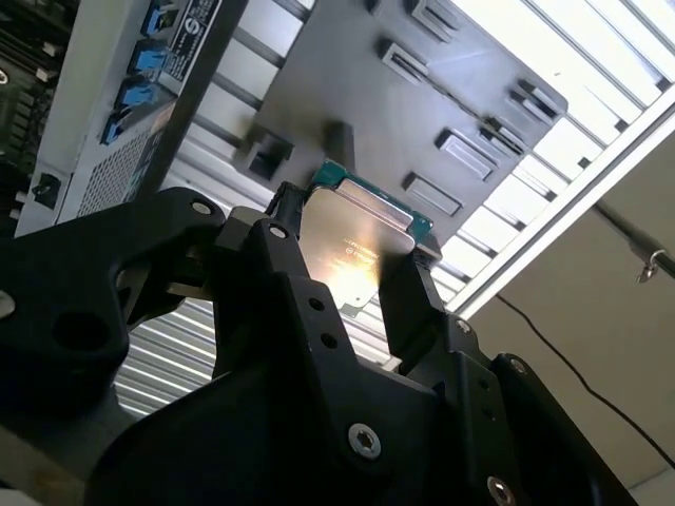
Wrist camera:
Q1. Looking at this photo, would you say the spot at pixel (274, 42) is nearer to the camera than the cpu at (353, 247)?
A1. No.

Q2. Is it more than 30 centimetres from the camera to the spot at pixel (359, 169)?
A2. Yes.

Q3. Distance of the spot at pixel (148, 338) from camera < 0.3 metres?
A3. No.

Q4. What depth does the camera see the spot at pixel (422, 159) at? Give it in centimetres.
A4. 37.2

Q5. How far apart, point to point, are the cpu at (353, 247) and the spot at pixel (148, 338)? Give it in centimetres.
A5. 44.2

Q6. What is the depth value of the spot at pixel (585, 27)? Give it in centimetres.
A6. 32.4

